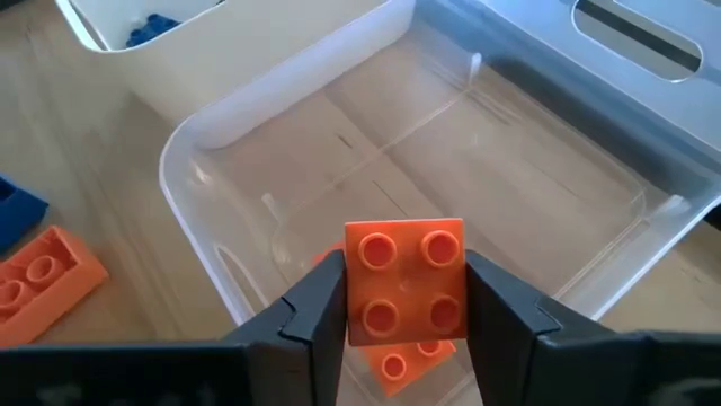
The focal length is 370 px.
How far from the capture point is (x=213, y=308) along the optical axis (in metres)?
0.182

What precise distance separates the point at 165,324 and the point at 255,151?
0.353ft

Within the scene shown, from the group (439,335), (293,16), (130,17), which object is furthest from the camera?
(130,17)

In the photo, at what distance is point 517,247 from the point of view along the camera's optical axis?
18.3 cm

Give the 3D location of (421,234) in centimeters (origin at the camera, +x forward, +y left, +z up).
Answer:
(9.2, -1.3, -0.8)

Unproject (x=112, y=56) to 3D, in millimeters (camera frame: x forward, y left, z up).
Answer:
(159, 113, 65)

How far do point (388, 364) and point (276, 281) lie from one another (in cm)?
7.5

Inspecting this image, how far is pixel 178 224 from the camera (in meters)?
0.206

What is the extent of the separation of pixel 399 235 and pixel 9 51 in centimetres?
38.0

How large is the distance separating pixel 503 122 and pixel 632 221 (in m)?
0.086

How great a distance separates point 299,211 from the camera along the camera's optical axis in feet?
0.669

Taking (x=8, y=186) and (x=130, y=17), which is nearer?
(x=8, y=186)

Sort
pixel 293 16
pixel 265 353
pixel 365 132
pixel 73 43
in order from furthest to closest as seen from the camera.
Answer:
pixel 73 43, pixel 365 132, pixel 293 16, pixel 265 353

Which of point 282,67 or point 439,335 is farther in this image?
point 282,67

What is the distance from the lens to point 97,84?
0.266 m

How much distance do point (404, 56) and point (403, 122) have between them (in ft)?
0.188

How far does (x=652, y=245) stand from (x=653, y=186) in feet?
0.110

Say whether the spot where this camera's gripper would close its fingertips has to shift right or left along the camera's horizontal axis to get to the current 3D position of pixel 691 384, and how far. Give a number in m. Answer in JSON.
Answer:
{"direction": "right", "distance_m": 0.022}

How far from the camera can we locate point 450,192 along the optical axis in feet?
0.659

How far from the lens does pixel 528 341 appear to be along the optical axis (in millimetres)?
63

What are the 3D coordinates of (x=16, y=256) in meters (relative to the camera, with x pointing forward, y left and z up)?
(0.180, 0.175, -0.026)

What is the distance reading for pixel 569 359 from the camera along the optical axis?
5.3 centimetres

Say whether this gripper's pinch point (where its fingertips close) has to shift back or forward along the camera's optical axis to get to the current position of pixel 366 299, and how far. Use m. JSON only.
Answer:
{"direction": "back", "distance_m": 0.019}

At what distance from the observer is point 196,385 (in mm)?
36

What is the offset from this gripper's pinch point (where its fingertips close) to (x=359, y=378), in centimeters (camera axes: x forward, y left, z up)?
(5.3, 1.4, -6.0)

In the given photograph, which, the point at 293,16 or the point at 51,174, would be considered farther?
the point at 51,174

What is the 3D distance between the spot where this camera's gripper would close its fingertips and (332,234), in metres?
0.092
